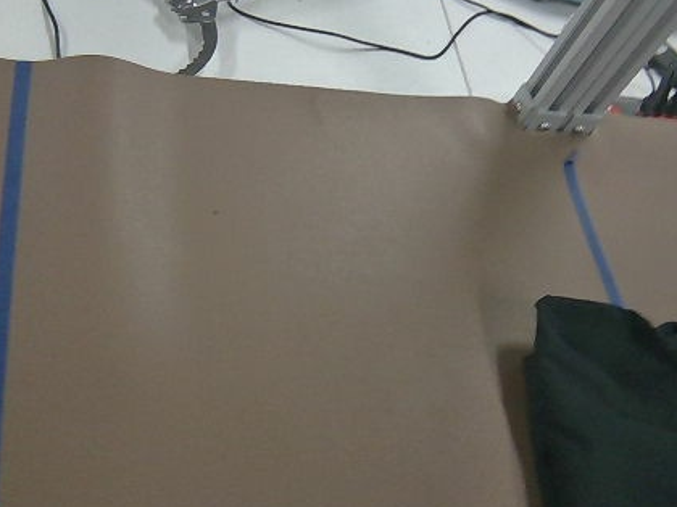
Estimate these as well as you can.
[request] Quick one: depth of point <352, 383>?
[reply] 44.3 cm
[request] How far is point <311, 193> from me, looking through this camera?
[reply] 50.6 cm
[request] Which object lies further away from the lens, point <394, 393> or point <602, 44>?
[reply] point <602, 44>
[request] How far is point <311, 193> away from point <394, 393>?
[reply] 14.6 cm
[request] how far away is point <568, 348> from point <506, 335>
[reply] 4.1 cm
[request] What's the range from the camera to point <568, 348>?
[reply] 49.0 cm
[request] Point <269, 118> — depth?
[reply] 53.0 cm
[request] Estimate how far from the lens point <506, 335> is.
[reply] 49.0 cm
